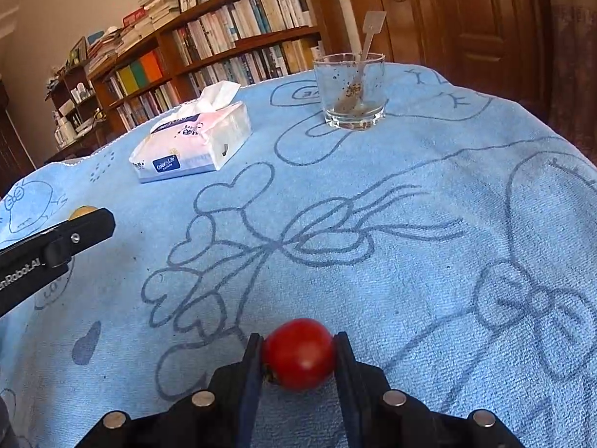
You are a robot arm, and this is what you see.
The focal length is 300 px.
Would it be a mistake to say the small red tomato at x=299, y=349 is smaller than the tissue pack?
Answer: no
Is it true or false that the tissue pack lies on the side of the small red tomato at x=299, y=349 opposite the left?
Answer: false
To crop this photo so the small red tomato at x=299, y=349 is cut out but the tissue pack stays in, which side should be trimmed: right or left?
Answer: right
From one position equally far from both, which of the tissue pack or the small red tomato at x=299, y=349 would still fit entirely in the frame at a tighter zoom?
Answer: the small red tomato
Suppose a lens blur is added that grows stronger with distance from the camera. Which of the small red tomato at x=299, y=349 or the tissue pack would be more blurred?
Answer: the tissue pack
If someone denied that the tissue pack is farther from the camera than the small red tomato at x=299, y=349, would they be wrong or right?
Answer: wrong
